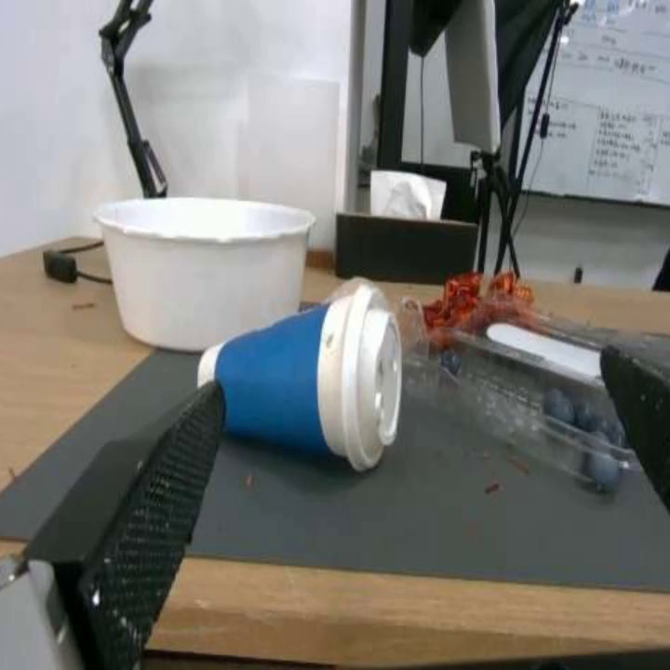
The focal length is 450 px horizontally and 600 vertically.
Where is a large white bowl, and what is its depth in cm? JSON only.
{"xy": [206, 271], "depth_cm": 40.2}
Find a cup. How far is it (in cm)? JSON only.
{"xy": [308, 382], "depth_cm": 25.8}
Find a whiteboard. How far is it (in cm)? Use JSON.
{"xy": [665, 82], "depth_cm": 239.1}
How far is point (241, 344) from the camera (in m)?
0.296
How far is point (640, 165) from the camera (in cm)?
250.0
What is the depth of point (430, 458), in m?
0.313
